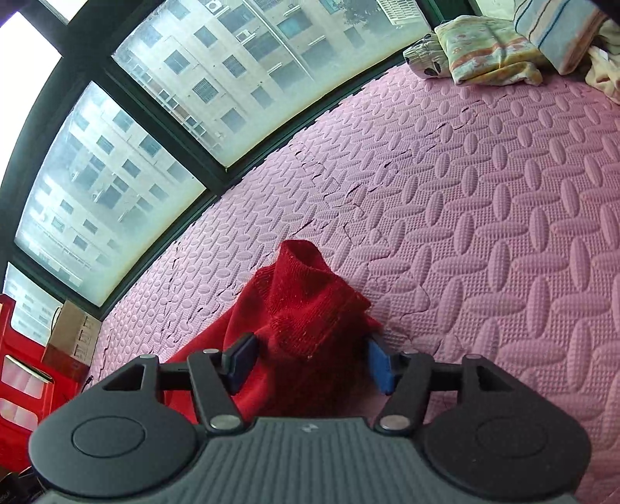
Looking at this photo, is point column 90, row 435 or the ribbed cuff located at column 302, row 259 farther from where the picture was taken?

ribbed cuff located at column 302, row 259

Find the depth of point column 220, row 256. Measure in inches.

14.7

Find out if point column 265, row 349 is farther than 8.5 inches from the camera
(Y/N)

N

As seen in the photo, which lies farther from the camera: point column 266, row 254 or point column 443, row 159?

point column 266, row 254

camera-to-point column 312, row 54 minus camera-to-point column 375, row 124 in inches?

4.6

